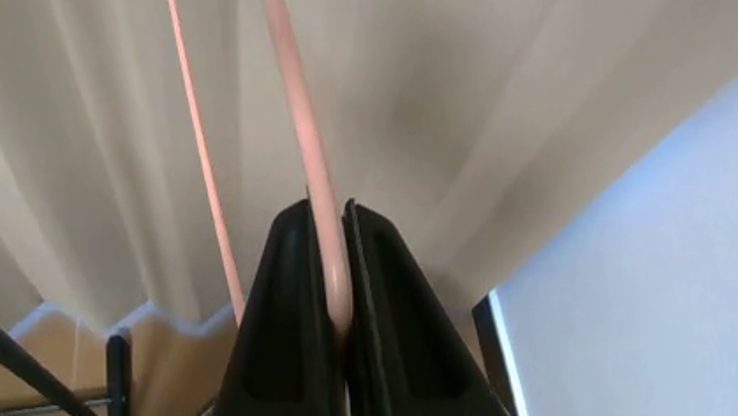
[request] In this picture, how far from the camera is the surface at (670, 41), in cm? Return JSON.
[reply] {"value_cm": 62.3}
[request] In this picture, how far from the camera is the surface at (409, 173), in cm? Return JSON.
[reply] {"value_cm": 76.4}
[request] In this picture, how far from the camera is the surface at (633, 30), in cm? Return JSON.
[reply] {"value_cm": 60.1}
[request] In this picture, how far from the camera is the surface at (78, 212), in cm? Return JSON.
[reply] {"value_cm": 66.4}
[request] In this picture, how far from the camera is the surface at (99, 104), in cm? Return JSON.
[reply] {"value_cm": 52.6}
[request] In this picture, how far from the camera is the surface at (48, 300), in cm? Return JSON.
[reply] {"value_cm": 95.5}
